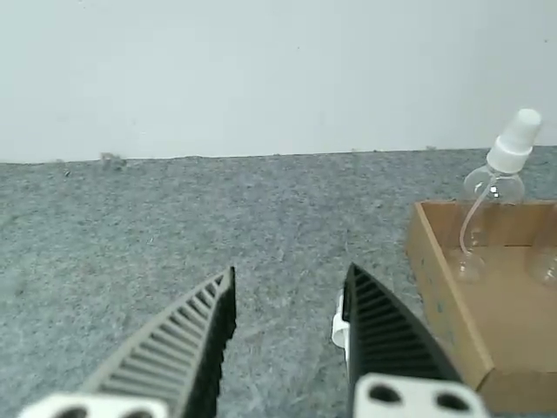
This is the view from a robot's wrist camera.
The z-distance from the camera to the surface at (222, 183) is 54.2 cm.
The surface at (395, 365) lies at roughly 9.0 cm from the camera.
The surface at (336, 192) is at a depth of 51.5 cm.
Of the surface at (36, 372) and the surface at (12, 199), the one sitting further away is the surface at (12, 199).
Looking at the surface at (146, 43) and the surface at (466, 221), the one further back is the surface at (146, 43).
The actual distance between the surface at (36, 372) and the surface at (466, 221) is close to 41.1 cm.
